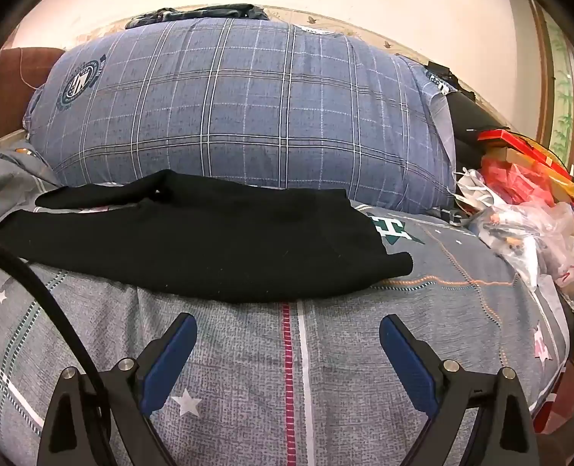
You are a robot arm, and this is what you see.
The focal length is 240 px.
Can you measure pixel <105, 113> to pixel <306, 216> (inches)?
roughly 19.6 inches
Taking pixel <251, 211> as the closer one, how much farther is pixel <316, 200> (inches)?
Depth difference is 1.8 inches.
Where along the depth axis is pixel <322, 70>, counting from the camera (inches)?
About 16.9 inches.
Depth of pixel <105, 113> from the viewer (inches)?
Roughly 13.8 inches from the viewpoint.
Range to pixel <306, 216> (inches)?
Close to 10.4 inches.
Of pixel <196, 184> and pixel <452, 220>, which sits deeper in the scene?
Pixel <452, 220>, it's more distant.
